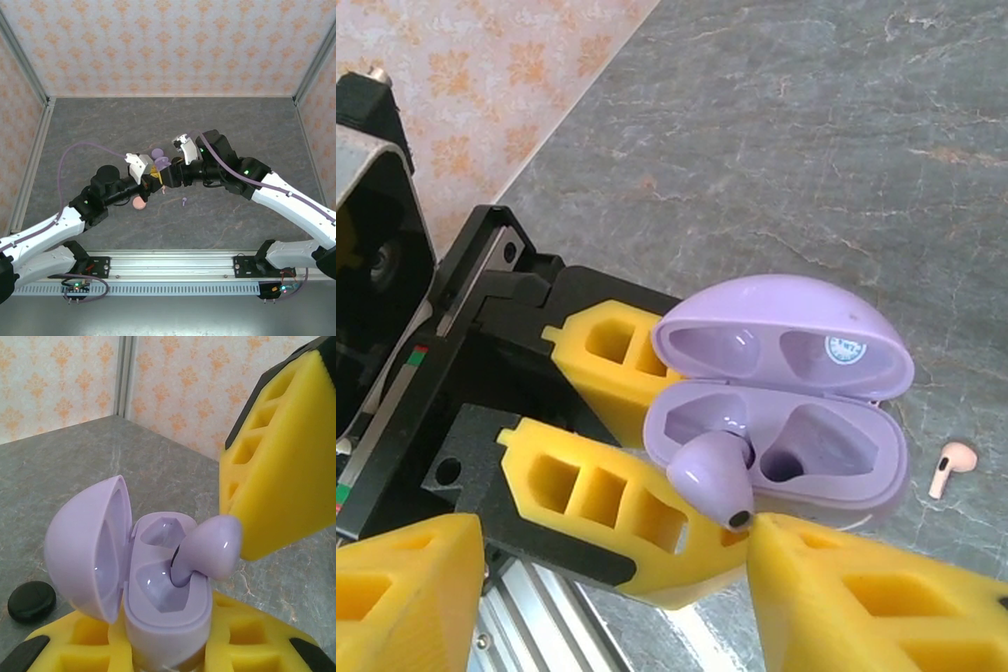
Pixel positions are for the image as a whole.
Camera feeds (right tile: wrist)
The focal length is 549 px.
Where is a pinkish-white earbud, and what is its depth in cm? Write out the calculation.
Position in the image: (955, 467)
Edge pixels: (929, 487), (970, 447)
Size in the image = √((970 − 929)² + (487 − 447)²) = 57 px
Real size ≈ 3.0 cm
Distance from the camera = focal length × real size / size in the image = 549 × 3.0 / 57 = 28.9 cm
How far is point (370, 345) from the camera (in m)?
0.098
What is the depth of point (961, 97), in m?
0.373
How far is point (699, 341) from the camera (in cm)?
11.0
